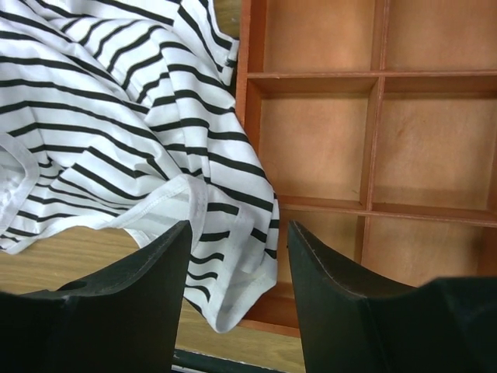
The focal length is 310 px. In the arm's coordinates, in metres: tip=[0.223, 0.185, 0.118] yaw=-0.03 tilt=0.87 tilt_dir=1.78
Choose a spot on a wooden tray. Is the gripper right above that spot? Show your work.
Wooden tray: pixel (344, 122)
Where the gripper would land: (252, 221)
Gap right in the picture ≈ 0.053 m
Gap up in the picture ≈ 0.066 m
Picture right, in the arm's axes = (cos(yaw), sin(yaw)) = (cos(-0.03), sin(-0.03)) = (1.000, -0.030)
Picture up, in the arm's axes = (-sin(yaw), cos(yaw)) = (0.030, 1.000)
Move = gap right × picture right + gap up × picture up = 0.053 × (1.000, -0.030) + 0.066 × (0.030, 1.000) = (0.055, 0.064) m
New position = tip + move = (0.223, 0.185) + (0.055, 0.064) = (0.278, 0.249) m
Distance to move = √(0.055² + 0.064²) = 0.084 m
Lined up (within 0.02 m)? 0.084 ≥ 0.02, so no
